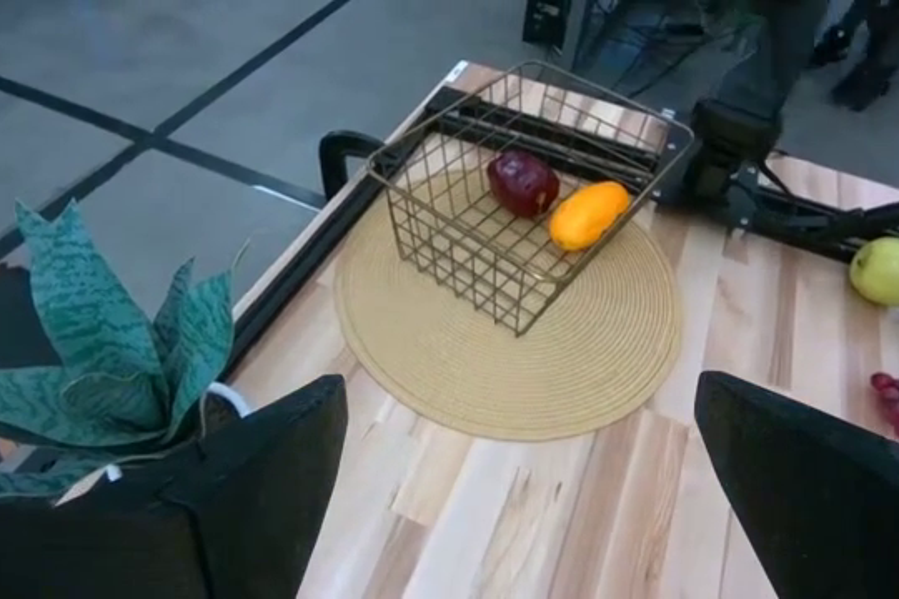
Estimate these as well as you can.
- Does the dark red apple at column 525, row 183 stretch wider than 4 cm?
- Yes
- what depth is the basket at column 603, row 140 at
Answer in a sentence.
- The basket at column 603, row 140 appears at a camera distance of 73.4 cm.
- Camera-to-green apple at column 894, row 267 range? Answer in a sentence.
- From where the picture was taken, the green apple at column 894, row 267 is about 56.3 cm away.
